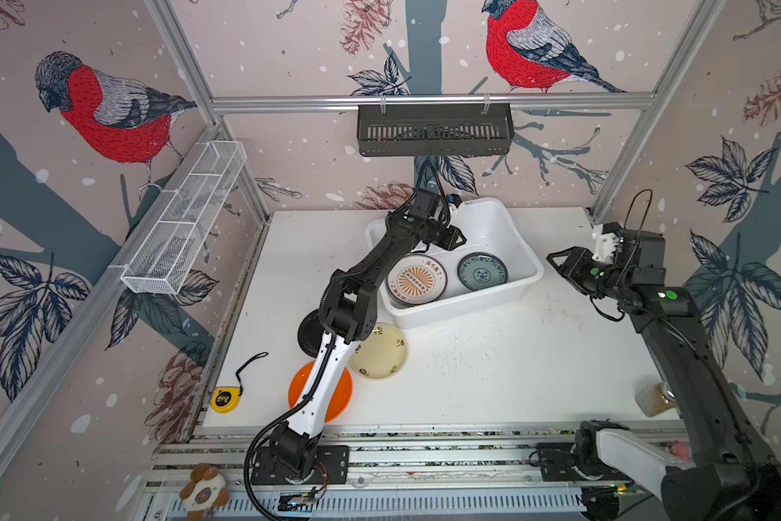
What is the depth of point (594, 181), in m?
1.180
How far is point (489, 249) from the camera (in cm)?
112.3
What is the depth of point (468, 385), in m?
0.858
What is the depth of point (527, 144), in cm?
107.7
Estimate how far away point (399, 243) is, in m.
0.754
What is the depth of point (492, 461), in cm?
76.3
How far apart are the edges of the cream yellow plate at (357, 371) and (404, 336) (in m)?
0.147
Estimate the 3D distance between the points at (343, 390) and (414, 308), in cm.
26.1
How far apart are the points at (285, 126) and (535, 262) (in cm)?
79.9
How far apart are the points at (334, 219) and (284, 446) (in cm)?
75.8
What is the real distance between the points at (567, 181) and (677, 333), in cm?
80.0
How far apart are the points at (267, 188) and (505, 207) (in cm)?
79.3
